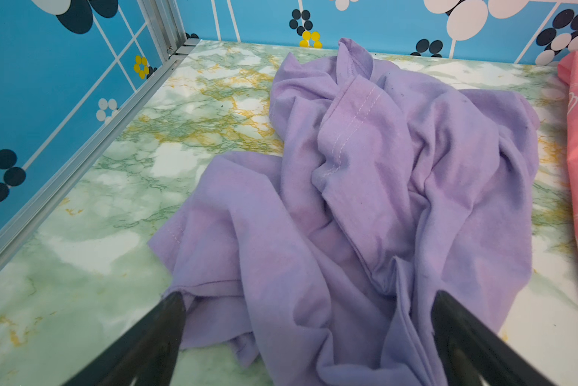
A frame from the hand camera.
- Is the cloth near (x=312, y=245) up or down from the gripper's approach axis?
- down
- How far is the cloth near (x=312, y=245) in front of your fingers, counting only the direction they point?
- 6.1 cm
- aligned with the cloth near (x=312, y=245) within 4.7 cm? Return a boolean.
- true
